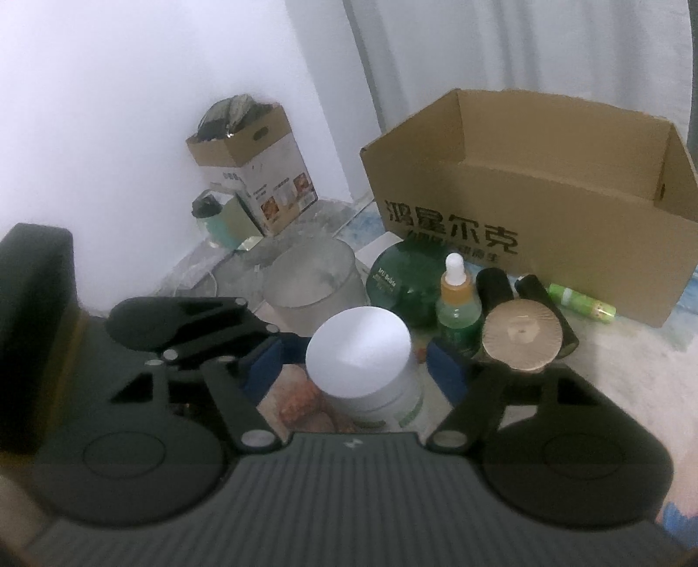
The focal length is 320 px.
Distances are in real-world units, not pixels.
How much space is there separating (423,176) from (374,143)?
0.233 feet

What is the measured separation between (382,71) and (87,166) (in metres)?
1.31

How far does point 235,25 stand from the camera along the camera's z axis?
0.95 meters

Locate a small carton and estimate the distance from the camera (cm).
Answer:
(258, 175), 120.8 cm

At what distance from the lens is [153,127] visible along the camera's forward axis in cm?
114.4

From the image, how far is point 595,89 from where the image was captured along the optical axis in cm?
68.3

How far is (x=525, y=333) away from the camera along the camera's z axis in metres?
0.19

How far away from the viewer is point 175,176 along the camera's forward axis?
1306 mm

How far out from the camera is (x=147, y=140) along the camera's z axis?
1148mm

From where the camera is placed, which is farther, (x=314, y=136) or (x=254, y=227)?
(x=254, y=227)

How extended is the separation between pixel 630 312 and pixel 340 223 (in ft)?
3.79

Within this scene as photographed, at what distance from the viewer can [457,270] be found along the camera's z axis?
0.19 metres

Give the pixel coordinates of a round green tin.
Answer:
[406,284]

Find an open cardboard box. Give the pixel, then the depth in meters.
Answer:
[545, 196], 0.199 meters

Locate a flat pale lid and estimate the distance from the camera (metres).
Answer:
(358,349), 0.129 metres

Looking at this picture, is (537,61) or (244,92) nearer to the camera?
(537,61)

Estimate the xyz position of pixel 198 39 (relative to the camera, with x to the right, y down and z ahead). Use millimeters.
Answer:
(-718, -1056, 1105)

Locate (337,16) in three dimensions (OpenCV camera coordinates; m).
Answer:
(-0.059, -0.942, 0.959)

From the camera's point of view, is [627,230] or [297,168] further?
[297,168]

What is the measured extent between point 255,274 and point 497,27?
124.7 cm

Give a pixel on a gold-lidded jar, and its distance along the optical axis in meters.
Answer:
(521, 336), 0.191 meters

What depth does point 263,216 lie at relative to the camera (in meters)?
1.30

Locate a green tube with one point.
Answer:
(580, 301)
